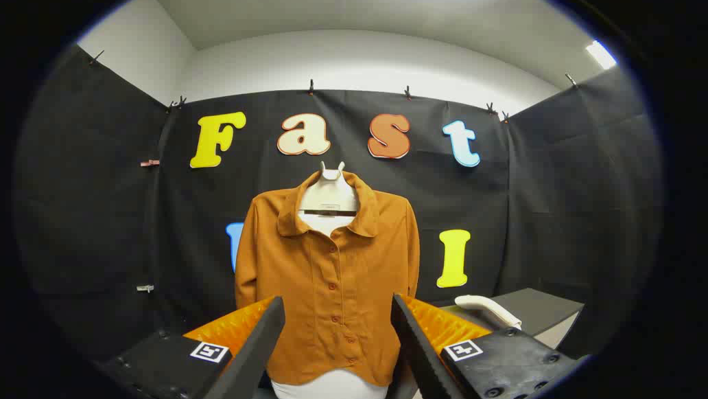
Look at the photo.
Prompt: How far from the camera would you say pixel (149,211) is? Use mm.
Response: roughly 727 millimeters

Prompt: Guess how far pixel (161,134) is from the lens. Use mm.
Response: roughly 811 millimeters

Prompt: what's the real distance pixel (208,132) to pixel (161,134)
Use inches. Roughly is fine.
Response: roughly 13 inches

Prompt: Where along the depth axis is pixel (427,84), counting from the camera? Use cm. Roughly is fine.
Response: roughly 118 centimeters

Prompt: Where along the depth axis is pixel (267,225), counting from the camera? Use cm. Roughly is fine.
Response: roughly 47 centimeters

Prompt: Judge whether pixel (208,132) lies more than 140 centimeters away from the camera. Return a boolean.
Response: false

